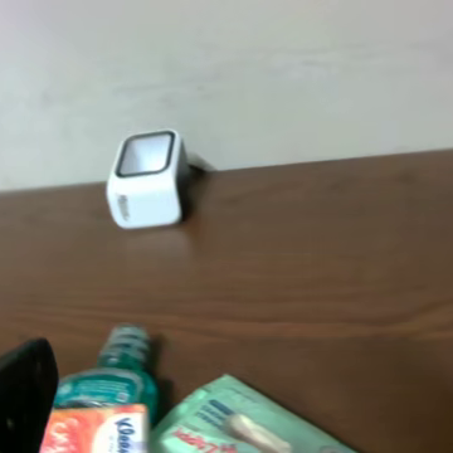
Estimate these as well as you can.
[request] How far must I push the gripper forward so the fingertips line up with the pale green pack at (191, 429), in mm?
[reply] 87
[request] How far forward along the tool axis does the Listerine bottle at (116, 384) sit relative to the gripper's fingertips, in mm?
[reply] 124
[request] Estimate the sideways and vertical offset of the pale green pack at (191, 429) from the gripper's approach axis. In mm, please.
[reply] 35 left; 127 down
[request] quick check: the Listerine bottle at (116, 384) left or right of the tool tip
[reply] left
